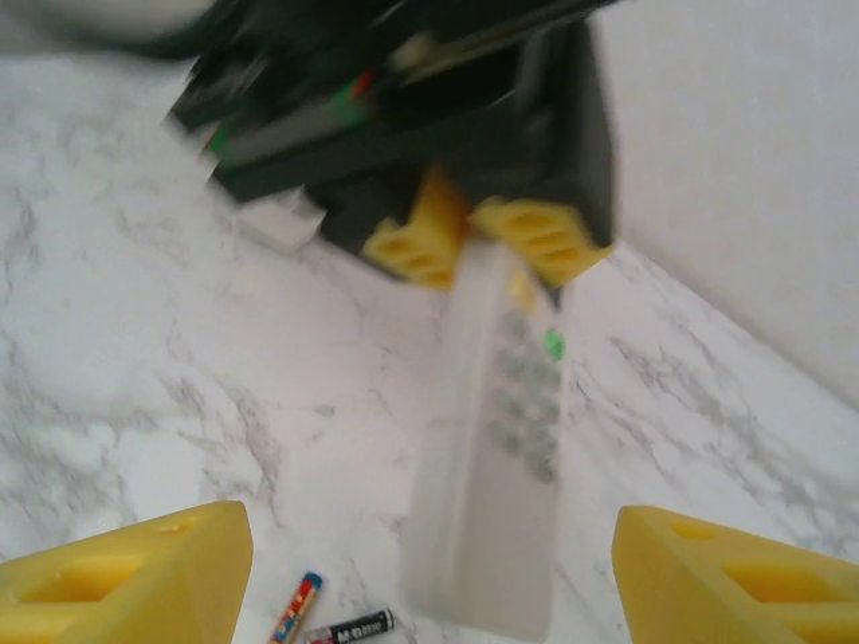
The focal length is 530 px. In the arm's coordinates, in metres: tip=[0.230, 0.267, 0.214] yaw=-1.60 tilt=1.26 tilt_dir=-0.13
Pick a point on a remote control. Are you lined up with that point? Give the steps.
Remote control: pixel (490, 442)
Where the gripper would land if lowered vertically: (417, 552)
Error right in the picture ≈ 0.013 m
Error up in the picture ≈ 0.022 m
Picture right, in the arm's axes = (cos(yaw), sin(yaw)) = (cos(-1.60), sin(-1.60)) = (-0.029, -1.000)
Picture up, in the arm's axes = (-sin(yaw), cos(yaw)) = (1.000, -0.029)
Move = error right * picture right + error up * picture up = 0.013 * (-0.029, -1.000) + 0.022 * (1.000, -0.029) = (0.022, -0.014) m
Target = tip + move = (0.230, 0.267) + (0.022, -0.014) = (0.252, 0.253) m
Distance to move = sqrt(0.022^2 + (-0.014)^2) = 0.026 m
Lined up (within 0.02 m)? 0.026 >= 0.02, so no
